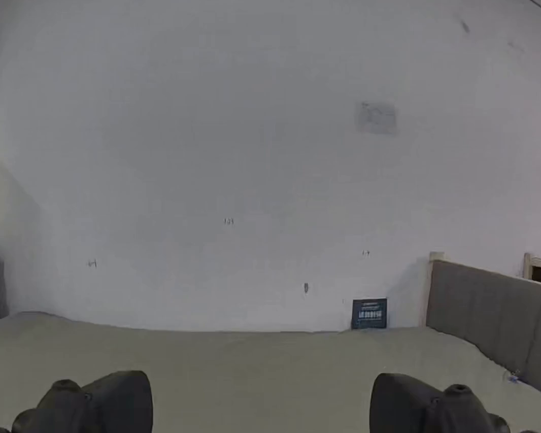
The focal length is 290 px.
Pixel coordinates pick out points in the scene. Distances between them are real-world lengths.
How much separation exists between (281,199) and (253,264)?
29.7 centimetres

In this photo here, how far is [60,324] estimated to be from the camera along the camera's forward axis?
0.976m

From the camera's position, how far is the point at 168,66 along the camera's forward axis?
1.178m

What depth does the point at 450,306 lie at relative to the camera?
99.5cm

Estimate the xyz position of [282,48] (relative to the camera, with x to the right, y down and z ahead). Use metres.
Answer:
(0.061, -0.796, 1.232)

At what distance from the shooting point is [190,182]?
118.1 centimetres

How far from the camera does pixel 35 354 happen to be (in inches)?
26.75

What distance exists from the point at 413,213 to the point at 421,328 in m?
0.531

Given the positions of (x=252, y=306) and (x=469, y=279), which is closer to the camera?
(x=469, y=279)

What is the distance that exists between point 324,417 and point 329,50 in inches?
57.76

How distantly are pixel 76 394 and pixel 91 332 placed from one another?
1182 mm

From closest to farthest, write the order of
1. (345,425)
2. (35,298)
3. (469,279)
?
(345,425), (469,279), (35,298)

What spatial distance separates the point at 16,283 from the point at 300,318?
1465mm

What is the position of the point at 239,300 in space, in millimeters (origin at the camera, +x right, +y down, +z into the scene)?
(-131, 357, 1187)

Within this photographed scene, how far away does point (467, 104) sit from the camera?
133.3 centimetres

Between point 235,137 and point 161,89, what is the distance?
420 millimetres

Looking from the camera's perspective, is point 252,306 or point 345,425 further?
point 252,306

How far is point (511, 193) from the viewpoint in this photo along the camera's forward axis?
1350 mm

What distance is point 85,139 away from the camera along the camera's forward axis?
44.73 inches

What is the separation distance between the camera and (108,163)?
1.147m

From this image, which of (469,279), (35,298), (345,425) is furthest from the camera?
(35,298)

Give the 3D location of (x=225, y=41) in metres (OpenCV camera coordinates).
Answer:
(-0.204, -0.829, 1.206)

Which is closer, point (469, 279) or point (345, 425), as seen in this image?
point (345, 425)
